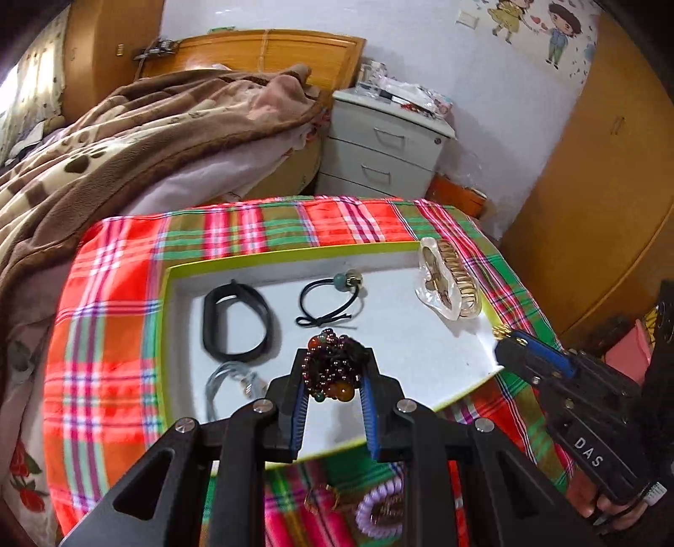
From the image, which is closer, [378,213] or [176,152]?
[378,213]

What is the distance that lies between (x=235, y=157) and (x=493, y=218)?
1.31 m

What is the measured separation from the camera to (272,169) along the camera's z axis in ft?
1.94

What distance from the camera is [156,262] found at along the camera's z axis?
0.20m

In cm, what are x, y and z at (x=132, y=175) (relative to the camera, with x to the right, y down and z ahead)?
(-32.5, -18.5, 29.7)

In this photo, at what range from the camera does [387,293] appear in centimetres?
24.1

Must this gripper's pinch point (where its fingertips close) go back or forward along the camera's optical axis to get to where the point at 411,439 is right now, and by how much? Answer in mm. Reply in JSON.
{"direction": "back", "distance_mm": 68}

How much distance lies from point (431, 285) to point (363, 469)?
17.8cm

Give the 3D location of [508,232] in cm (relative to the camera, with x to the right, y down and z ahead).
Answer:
(97.5, -31.6, 118.3)

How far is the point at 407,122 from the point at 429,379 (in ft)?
2.49

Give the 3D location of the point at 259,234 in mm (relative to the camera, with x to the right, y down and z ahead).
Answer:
(-74, -55, 251)

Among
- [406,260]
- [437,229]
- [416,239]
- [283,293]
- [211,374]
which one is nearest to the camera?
[211,374]

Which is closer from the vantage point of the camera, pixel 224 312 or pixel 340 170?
pixel 224 312

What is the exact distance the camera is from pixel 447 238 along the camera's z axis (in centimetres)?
32.6

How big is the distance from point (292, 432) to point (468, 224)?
16.51 inches

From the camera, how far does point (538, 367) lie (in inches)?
4.31

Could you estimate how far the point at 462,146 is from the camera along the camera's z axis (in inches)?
38.16

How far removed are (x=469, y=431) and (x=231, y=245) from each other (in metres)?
0.24

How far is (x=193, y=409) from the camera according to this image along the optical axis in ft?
0.46

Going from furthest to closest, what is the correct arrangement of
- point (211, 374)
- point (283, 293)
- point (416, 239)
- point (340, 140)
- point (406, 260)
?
point (340, 140) → point (416, 239) → point (406, 260) → point (283, 293) → point (211, 374)

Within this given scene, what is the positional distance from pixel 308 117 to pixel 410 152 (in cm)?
34.7

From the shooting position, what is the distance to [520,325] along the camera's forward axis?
25.5cm

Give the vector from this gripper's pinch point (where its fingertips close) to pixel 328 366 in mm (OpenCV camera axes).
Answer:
(-2, -2, -24)

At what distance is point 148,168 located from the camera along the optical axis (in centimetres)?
31.4

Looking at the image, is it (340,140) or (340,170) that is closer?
(340,140)

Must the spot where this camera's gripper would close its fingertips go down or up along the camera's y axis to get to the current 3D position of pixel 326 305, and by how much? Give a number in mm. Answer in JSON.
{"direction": "up", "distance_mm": 21}

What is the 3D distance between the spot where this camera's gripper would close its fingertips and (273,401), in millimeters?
55
